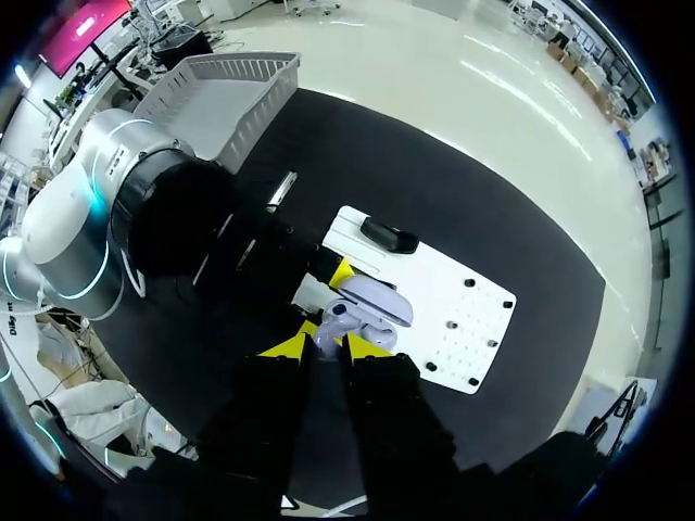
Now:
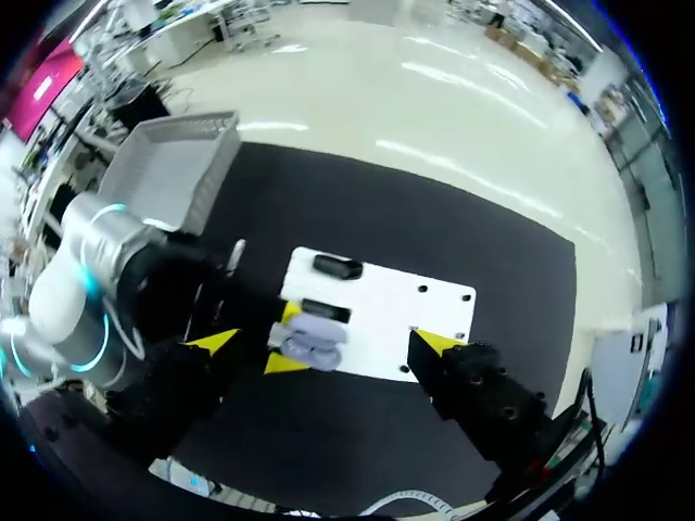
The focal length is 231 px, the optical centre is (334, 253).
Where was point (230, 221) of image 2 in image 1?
[272, 165]
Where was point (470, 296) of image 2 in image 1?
[511, 304]
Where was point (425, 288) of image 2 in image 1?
[472, 282]
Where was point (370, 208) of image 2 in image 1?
[430, 184]
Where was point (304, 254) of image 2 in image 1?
[351, 215]
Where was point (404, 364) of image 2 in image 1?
[432, 361]
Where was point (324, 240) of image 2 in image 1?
[374, 204]
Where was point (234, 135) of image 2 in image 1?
[291, 77]
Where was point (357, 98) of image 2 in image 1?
[413, 82]
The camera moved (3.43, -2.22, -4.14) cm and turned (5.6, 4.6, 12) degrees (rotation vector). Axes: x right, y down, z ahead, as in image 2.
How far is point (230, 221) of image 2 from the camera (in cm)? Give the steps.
Match in image 1: (272, 165)
Lens distortion: too large to triangulate
Estimated depth ~ 35.1 cm
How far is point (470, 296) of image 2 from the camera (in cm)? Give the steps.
Match in image 1: (511, 304)
Lens distortion: too large to triangulate
Estimated depth ~ 31.5 cm
